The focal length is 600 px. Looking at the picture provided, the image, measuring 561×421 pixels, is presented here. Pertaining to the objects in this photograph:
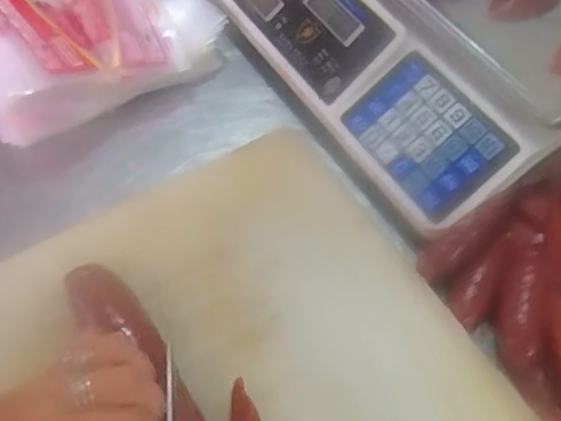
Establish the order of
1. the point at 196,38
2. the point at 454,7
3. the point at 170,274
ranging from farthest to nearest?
the point at 196,38, the point at 454,7, the point at 170,274

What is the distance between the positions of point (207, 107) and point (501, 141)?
0.804ft

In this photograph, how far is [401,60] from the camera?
0.45 m

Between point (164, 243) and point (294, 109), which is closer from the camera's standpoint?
point (164, 243)

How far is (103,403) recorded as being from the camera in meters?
0.29

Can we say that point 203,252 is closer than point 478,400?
No

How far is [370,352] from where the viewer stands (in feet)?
1.24

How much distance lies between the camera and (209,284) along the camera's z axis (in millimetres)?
401

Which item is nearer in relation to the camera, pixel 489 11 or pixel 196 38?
pixel 489 11

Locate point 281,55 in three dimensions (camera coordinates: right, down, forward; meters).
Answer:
(0.001, -0.132, 0.503)

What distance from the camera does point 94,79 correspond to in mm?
459

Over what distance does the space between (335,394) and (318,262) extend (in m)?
0.09

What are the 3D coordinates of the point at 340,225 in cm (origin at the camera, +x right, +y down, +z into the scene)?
(4.3, 1.0, 42.5)

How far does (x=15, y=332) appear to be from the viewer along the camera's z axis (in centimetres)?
37.5

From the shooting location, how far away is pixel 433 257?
406 millimetres

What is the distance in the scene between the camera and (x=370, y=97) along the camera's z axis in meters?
0.46

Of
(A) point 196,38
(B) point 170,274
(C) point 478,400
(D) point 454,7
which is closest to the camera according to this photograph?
(C) point 478,400

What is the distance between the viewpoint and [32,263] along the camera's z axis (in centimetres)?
40.3

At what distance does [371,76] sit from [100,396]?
0.30m

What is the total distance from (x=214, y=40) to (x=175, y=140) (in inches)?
3.84

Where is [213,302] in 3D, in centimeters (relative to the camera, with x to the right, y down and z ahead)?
(-4.3, 5.9, 39.5)

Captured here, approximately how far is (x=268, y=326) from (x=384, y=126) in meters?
0.17

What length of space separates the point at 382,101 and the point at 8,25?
29.1 centimetres
